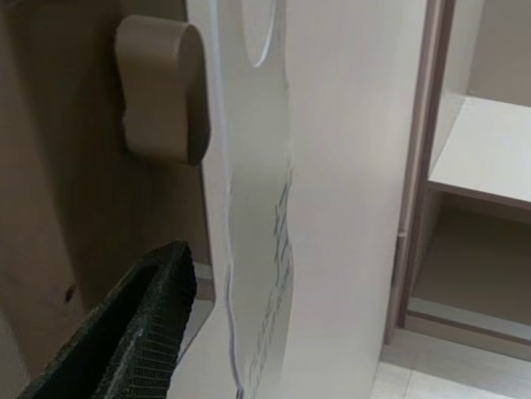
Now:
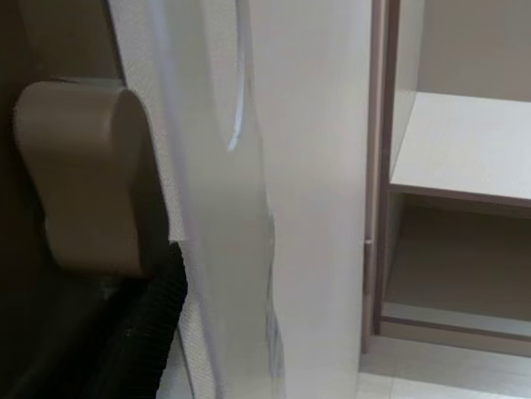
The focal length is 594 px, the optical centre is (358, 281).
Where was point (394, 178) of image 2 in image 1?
[433, 176]
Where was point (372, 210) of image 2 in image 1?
[408, 204]
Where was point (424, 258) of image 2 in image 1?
[455, 259]
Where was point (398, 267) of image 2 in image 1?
[428, 264]
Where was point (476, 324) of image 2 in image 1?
[499, 328]
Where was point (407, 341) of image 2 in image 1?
[429, 337]
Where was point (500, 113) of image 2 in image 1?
out of view
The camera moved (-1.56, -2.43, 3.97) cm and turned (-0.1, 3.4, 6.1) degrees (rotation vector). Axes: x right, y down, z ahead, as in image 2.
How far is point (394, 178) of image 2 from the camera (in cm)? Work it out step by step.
Match in image 1: (433, 176)
Lens distortion: small
With the camera's turn undone = (433, 176) rotated by (0.1, -3.4, -6.1) degrees = (386, 170)
Shift in x = 386 - 394 = -8 px, too small to triangulate
Estimated depth ≈ 122.4 cm
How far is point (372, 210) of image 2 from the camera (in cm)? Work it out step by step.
Match in image 1: (408, 204)
Lens distortion: small
With the camera's turn undone = (408, 204) rotated by (0.1, -3.4, -6.1) degrees = (364, 200)
Shift in y = 200 - 210 = -10 px
Pixels from centre = 200 - 281 = -81 px
Depth = (focal length * move down - pixels from centre * move ahead) / shift = (594 * (-2.43) - (-81) * 3.97) / (-10) = (-1443.42 - (-321.57)) / (-10) = -1121.85 / (-10) = 112.2 cm
